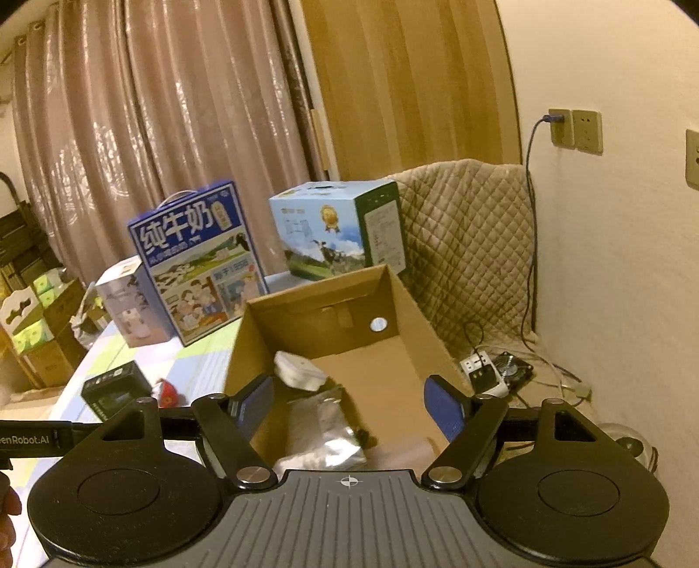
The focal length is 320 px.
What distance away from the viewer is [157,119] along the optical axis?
4.077ft

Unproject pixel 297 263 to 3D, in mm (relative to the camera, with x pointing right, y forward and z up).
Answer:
(-121, 764, 92)

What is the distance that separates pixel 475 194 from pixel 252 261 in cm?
55.0

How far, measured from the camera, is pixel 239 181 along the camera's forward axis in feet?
4.920

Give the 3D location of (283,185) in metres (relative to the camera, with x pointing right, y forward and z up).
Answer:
(-0.315, 1.501, 0.570)

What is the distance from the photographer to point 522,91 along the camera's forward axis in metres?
0.624

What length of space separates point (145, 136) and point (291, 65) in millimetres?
802

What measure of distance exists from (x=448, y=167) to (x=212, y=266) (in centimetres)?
57.8

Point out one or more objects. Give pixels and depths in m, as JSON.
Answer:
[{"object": "quilted chair", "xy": [467, 245], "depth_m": 0.782}, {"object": "small black box", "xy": [109, 393], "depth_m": 0.436}, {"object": "silver foil bag", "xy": [323, 432], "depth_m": 0.312}, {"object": "power strip", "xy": [484, 372], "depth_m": 0.732}, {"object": "open cardboard box", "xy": [314, 314], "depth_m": 0.478}]

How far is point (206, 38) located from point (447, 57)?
1.262 metres

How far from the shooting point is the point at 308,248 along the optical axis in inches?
27.68

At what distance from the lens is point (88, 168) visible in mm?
1279

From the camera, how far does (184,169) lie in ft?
4.685

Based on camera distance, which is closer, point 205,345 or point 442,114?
point 205,345

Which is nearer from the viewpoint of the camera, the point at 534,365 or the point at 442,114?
the point at 442,114

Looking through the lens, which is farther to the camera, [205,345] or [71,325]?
[71,325]

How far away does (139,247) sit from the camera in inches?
20.04

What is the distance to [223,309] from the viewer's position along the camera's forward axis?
654 mm
